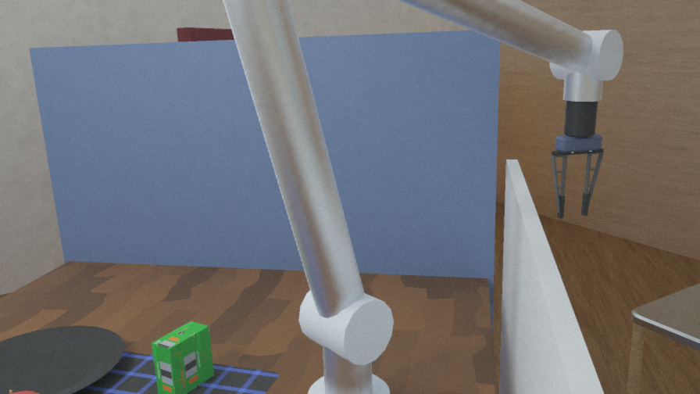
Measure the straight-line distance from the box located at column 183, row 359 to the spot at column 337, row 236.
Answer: 31 centimeters
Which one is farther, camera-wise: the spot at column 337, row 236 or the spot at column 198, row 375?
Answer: the spot at column 198, row 375
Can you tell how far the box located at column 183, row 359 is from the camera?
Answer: 79 centimeters
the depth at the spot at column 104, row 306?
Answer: 108 centimeters
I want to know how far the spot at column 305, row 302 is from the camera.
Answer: 71 centimeters
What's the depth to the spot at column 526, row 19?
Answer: 79 centimeters
